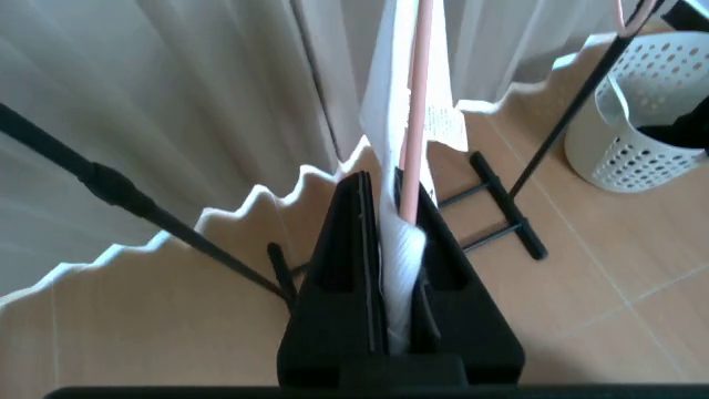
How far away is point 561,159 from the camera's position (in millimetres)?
1209

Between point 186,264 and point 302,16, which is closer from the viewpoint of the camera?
point 302,16

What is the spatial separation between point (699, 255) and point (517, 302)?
21.46 inches

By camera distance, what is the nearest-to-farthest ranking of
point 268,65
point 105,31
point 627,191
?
point 105,31 < point 268,65 < point 627,191

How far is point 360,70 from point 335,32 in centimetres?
15.6

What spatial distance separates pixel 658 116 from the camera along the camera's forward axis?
1.109 meters

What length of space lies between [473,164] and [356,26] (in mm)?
644

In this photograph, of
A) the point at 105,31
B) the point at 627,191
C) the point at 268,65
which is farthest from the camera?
the point at 627,191

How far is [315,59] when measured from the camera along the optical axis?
2.706 feet

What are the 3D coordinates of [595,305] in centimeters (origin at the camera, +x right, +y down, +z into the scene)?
(69.9, 29.6, 101.2)

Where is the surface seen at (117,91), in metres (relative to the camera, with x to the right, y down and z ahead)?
(-0.446, -0.212, 0.692)

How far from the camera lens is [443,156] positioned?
49.70 inches

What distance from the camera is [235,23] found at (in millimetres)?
699

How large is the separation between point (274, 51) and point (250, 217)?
643 mm

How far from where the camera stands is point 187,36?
67.5cm

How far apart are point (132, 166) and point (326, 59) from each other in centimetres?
52.8

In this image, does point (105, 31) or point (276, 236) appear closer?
point (105, 31)

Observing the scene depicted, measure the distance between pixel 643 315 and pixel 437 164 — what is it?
0.727 m

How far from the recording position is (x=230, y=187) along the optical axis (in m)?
1.114

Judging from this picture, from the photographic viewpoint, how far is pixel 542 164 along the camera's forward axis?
3.961ft

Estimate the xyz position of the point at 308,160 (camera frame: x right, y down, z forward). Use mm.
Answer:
(-133, -133, 1174)

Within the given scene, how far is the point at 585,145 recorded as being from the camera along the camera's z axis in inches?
41.55

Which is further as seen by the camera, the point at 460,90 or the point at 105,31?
the point at 460,90
